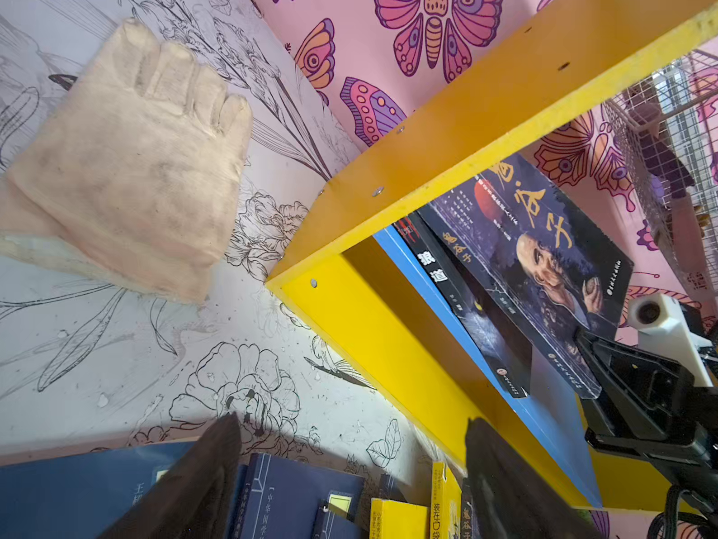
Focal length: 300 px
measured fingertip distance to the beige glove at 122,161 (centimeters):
25
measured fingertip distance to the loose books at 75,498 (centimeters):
17
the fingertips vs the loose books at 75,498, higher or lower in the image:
higher
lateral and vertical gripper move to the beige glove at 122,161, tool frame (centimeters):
17 left, then 5 up
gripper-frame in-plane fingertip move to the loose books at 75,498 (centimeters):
14 left, then 9 down
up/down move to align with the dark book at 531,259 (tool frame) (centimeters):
2 down
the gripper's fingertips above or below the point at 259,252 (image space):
below
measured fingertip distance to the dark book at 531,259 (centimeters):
22
